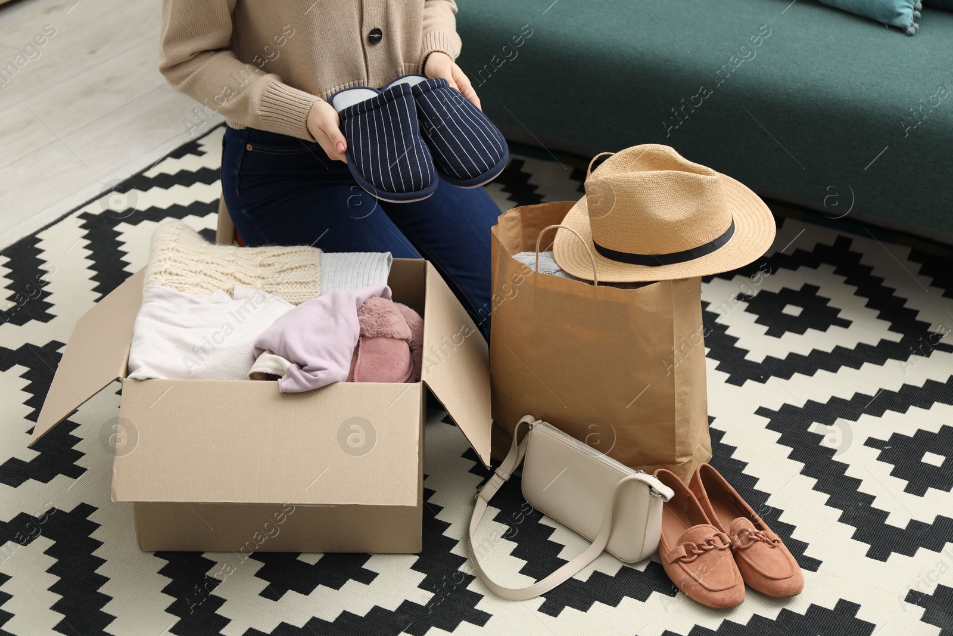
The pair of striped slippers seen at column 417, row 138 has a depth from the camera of 204.4 cm.
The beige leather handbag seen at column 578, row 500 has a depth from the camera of 201.5 cm.
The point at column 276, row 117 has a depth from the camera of 207.9 cm.
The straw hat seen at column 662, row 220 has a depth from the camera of 192.1 cm.
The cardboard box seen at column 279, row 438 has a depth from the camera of 184.9 cm.
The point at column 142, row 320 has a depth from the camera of 194.2 cm.
